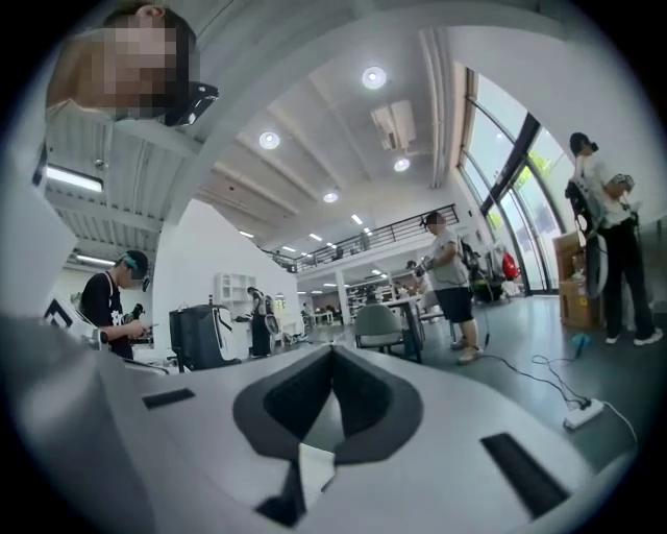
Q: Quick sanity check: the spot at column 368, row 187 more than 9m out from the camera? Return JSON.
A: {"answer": false}
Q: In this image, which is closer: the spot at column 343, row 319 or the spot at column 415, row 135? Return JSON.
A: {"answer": "spot at column 415, row 135"}
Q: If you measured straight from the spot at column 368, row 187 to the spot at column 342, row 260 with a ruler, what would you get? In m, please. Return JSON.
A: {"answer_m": 3.64}
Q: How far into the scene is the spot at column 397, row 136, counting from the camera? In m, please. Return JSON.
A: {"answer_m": 3.66}
